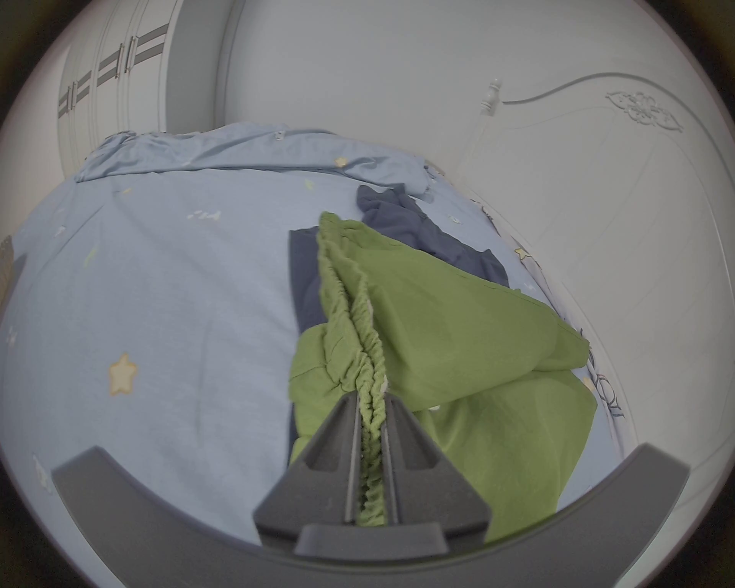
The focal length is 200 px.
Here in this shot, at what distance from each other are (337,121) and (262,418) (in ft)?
4.966

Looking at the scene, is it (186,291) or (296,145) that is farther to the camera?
(296,145)

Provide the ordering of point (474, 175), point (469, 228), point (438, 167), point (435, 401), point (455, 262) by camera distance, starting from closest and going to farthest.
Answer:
point (435, 401)
point (455, 262)
point (469, 228)
point (474, 175)
point (438, 167)

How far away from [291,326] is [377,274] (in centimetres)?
9.1

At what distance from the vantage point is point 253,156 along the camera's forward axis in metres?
0.372

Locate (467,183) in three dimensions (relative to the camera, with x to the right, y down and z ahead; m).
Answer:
(0.436, -0.483, 0.741)

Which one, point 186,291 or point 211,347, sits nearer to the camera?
point 211,347

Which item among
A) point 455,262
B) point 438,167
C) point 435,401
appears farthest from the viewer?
point 438,167

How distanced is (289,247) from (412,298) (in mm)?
153

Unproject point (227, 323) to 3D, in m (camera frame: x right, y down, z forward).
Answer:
(-0.120, 0.025, 0.148)

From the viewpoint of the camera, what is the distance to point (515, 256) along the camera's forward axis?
45.2 centimetres

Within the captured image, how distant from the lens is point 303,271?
204 millimetres

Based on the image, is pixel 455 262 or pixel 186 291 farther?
pixel 455 262

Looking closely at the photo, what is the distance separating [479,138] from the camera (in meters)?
0.647

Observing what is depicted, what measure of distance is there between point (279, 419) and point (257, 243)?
0.648 ft

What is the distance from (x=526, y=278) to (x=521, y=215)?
0.834 ft

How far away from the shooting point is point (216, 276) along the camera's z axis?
17.4cm

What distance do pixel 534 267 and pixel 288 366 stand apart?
58.3 centimetres

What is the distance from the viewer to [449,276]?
0.217 meters

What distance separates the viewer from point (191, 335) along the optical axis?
5.11 inches

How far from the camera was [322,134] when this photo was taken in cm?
49.9

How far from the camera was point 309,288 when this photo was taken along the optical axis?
0.191 m

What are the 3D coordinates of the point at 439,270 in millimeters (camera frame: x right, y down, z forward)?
(83, -28, 219)
